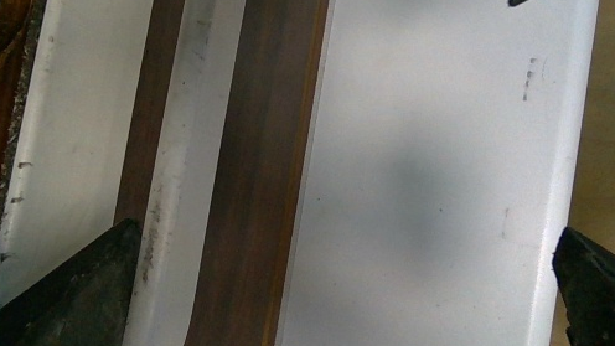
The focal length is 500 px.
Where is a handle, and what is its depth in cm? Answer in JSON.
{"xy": [200, 93], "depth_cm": 9.3}
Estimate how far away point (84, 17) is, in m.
0.10
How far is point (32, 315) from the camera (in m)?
0.07
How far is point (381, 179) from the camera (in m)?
0.25
